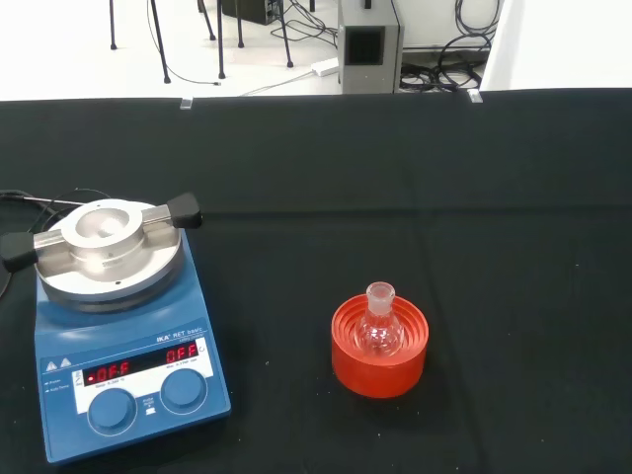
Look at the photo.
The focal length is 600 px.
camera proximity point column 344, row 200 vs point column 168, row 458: point column 168, row 458
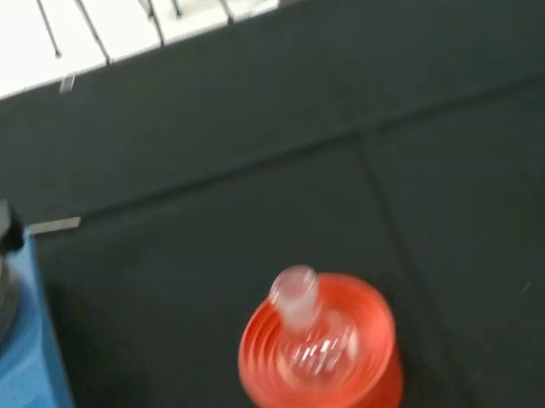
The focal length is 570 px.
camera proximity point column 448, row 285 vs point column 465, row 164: point column 448, row 285
